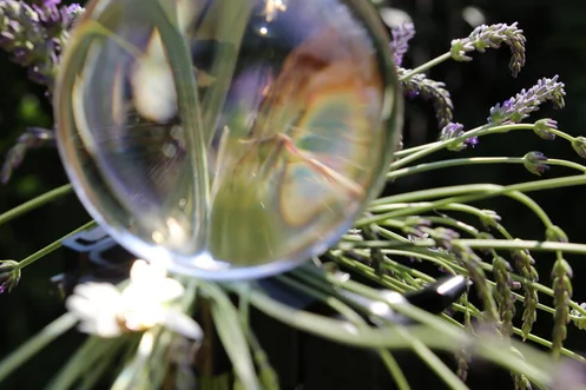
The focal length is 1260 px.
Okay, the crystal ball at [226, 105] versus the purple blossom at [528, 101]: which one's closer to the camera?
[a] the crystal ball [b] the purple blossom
[a]

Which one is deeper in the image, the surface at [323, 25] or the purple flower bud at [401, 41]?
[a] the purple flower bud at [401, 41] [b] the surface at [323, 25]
[a]

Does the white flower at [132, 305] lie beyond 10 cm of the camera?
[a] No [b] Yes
[b]

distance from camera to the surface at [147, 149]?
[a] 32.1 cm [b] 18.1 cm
[a]

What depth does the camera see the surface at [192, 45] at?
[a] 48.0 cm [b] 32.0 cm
[b]

